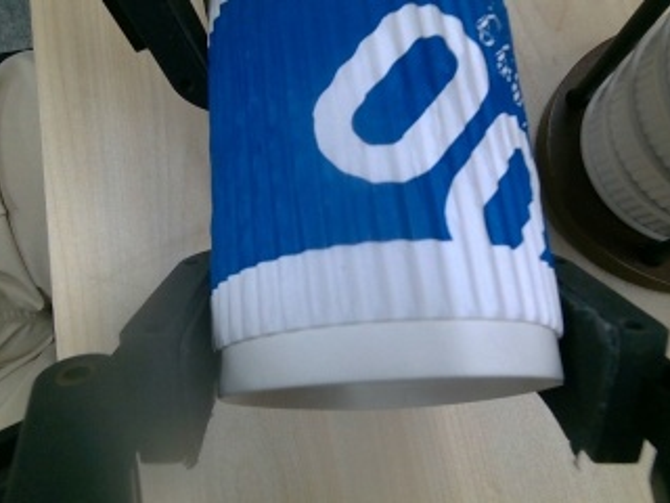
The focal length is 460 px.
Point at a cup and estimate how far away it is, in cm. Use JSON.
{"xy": [386, 300], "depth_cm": 5.8}
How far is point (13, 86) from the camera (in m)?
0.298
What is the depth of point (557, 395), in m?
0.079
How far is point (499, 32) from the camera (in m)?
0.069
